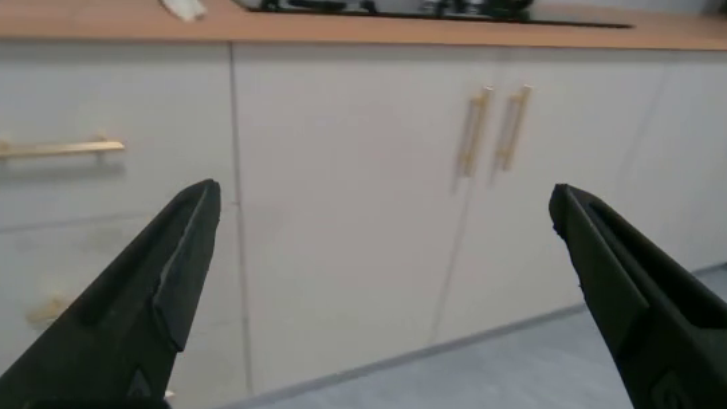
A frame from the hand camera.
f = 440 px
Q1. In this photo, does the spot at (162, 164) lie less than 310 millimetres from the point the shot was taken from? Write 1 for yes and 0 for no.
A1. 0

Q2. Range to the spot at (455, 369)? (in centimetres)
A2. From where the picture was taken, the spot at (455, 369) is about 109.7 centimetres away.

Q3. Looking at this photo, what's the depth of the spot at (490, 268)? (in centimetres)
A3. In camera coordinates, the spot at (490, 268) has a depth of 101.7 centimetres.

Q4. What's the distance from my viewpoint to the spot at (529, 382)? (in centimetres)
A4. In camera coordinates, the spot at (529, 382) has a depth of 110.6 centimetres.

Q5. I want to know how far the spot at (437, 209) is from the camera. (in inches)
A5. The estimated depth of the spot at (437, 209) from the camera is 33.1 inches.

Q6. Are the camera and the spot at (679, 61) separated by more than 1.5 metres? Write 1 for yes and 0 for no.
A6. 0

